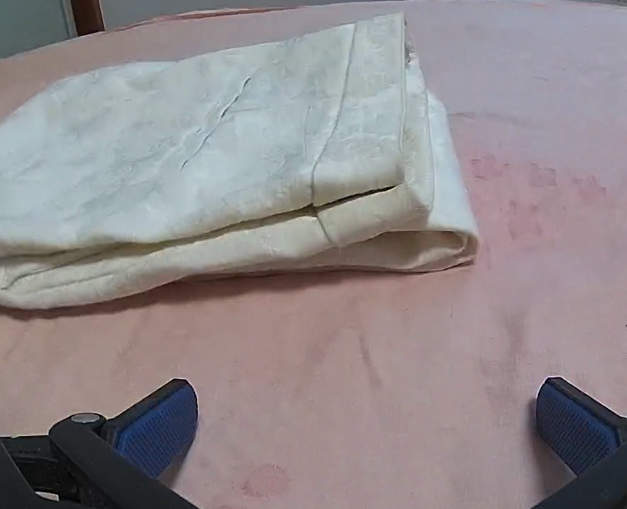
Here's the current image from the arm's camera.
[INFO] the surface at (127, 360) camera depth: 173 millimetres.
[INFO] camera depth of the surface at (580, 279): 175 millimetres.
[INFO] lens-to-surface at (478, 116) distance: 301 millimetres.
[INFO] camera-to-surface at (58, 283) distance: 190 millimetres.
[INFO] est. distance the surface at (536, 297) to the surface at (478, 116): 164 millimetres.
